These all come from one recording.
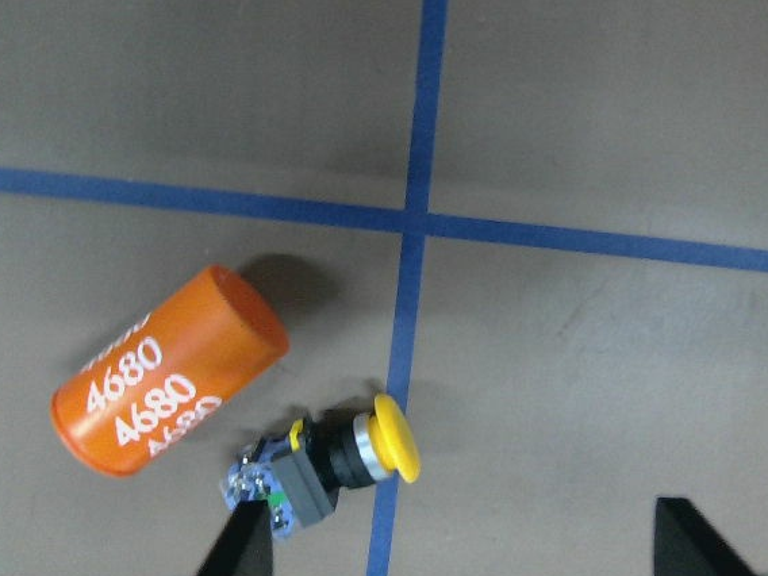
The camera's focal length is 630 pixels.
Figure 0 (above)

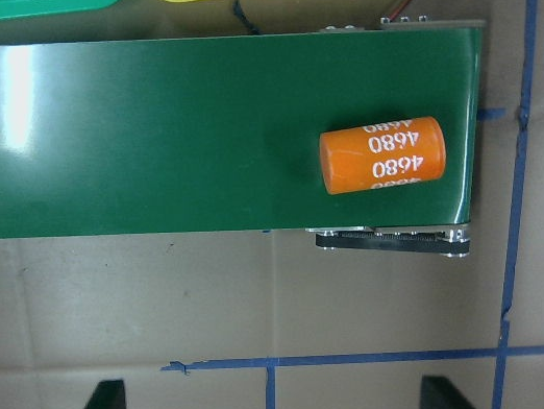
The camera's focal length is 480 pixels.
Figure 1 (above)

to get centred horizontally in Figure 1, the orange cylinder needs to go left.
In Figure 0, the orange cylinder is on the left.
